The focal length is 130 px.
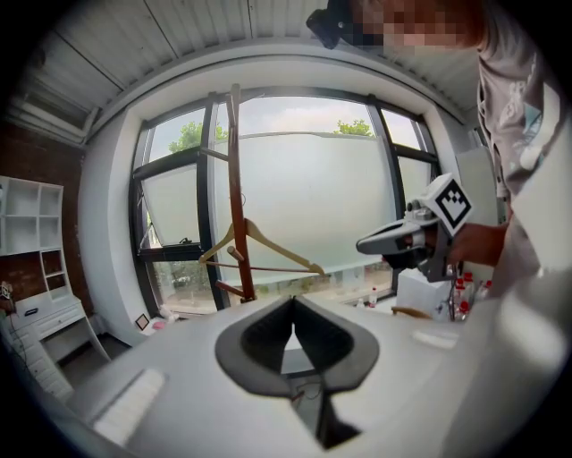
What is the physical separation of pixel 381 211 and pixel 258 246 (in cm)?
117.0

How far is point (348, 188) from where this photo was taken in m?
1.103

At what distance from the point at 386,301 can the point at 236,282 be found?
1.446m

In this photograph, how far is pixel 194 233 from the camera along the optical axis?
1.072 meters

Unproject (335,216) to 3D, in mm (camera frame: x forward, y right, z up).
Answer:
(1110, 394, 114)

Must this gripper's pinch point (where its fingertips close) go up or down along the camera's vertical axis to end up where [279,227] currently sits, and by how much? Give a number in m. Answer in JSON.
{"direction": "up", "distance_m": 0.067}

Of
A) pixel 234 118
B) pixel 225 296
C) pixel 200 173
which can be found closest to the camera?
pixel 234 118

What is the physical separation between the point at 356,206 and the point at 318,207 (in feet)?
1.154

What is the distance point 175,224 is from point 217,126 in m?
1.015

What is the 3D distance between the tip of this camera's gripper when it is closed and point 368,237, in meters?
0.170

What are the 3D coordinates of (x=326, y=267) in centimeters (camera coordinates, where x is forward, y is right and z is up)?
(113.4, 32.8, -33.8)

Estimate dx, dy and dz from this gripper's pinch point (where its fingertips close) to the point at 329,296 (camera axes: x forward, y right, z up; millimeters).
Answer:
(1075, 375, -590)

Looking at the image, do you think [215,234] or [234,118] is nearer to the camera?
[234,118]

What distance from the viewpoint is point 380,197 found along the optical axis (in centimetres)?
113.0

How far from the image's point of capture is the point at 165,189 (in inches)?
39.83

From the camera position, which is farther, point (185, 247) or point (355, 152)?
point (355, 152)

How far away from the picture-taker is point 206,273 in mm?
1060

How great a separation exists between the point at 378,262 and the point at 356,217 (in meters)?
0.527

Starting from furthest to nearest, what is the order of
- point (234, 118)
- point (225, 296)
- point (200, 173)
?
point (225, 296) > point (200, 173) > point (234, 118)

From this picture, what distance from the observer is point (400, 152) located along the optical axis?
1.072m

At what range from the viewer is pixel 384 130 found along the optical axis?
1.004 m

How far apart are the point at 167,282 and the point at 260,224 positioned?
1163mm

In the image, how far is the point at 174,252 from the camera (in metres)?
0.941

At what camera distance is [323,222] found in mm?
1106

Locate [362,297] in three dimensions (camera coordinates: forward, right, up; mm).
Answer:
(1172, 732, -682)

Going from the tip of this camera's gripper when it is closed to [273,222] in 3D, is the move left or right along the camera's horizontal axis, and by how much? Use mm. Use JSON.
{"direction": "left", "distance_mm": 131}

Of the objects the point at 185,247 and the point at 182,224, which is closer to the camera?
the point at 185,247
